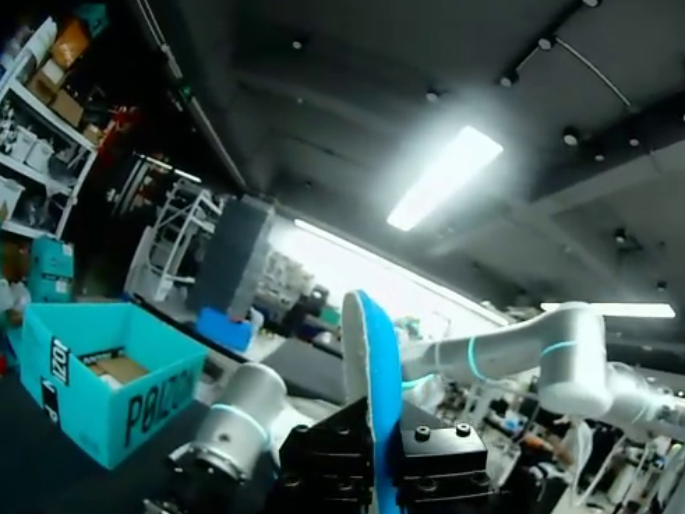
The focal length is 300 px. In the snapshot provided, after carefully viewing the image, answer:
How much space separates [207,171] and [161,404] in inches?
178.69

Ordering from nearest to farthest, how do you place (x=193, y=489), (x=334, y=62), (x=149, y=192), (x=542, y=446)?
(x=193, y=489) → (x=542, y=446) → (x=334, y=62) → (x=149, y=192)

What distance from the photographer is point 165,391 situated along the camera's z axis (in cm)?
47.9

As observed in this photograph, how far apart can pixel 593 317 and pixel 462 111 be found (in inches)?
90.67

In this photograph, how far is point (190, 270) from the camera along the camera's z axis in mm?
3740

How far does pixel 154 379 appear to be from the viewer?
16.59 inches

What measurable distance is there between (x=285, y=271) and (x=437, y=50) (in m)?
3.897

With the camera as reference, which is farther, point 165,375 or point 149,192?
point 149,192

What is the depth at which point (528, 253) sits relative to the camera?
135.13 inches

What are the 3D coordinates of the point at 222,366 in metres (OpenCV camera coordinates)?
(-0.581, 0.491, 1.243)

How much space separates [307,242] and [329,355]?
9.028ft

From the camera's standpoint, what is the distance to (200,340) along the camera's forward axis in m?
1.318

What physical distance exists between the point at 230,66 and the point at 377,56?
170.8 cm

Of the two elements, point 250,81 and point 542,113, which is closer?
point 542,113

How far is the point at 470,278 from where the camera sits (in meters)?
4.580

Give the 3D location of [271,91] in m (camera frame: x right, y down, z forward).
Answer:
(-0.850, -1.878, 2.900)

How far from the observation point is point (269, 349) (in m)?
1.739

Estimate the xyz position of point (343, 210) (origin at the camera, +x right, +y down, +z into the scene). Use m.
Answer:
(0.015, -0.789, 4.951)

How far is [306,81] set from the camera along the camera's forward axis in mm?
2607

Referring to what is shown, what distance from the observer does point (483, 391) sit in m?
1.748

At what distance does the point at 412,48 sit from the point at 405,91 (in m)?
0.483

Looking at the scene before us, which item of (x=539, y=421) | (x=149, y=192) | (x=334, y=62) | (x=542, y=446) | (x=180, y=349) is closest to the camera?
(x=180, y=349)

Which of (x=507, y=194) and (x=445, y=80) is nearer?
(x=445, y=80)
